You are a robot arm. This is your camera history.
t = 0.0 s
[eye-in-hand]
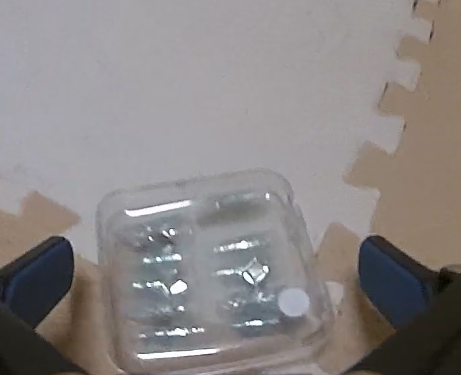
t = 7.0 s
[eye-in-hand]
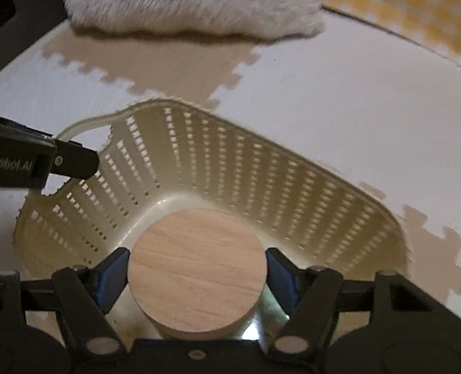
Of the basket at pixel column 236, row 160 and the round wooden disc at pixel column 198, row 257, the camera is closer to the round wooden disc.
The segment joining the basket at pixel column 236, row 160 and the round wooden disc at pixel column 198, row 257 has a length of 8.8 cm.
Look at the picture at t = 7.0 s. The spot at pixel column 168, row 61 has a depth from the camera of 35.8 cm.
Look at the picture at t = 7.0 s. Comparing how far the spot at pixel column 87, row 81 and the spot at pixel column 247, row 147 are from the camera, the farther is the spot at pixel column 87, row 81.
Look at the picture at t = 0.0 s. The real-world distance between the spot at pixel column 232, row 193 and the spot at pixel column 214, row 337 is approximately 6.1 cm.
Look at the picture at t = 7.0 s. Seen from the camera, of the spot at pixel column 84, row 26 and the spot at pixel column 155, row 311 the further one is the spot at pixel column 84, row 26.
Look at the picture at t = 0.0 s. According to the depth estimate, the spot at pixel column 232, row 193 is 20.0 cm from the camera.
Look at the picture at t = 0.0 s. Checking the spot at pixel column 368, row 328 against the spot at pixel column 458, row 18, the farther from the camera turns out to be the spot at pixel column 458, row 18.
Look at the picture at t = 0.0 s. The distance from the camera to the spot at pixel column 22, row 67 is 24.6 cm.
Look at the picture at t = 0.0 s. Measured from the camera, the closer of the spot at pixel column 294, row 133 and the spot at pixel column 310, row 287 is the spot at pixel column 310, row 287.
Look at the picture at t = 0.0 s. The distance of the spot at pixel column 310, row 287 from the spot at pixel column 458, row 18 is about 21.3 cm.
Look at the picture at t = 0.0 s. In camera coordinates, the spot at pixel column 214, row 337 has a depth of 16.3 cm.
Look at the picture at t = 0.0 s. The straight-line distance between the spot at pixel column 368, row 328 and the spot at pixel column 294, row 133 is 9.4 cm.
